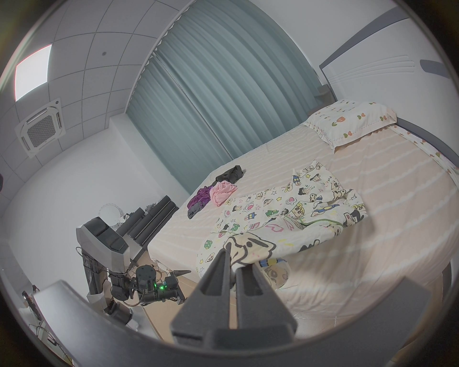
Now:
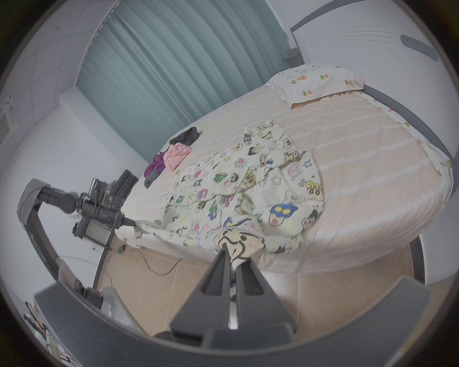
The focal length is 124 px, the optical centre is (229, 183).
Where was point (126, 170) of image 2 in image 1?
[166, 196]
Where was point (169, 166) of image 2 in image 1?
[215, 202]
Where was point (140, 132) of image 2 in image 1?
[183, 163]
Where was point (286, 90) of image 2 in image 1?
[328, 132]
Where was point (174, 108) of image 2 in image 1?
[216, 144]
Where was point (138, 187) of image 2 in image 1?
[179, 216]
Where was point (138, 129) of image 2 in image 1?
[182, 160]
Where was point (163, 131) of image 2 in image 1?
[205, 164]
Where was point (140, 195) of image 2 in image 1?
[182, 224]
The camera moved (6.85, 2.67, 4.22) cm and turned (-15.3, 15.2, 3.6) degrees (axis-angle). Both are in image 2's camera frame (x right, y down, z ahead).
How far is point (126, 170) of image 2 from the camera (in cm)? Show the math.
Match in image 1: (166, 196)
Lens distortion: too large to triangulate
Estimated depth: about 216.9 cm
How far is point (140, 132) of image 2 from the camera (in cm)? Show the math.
Match in image 1: (183, 163)
Lens distortion: too large to triangulate
Estimated depth: about 194.4 cm
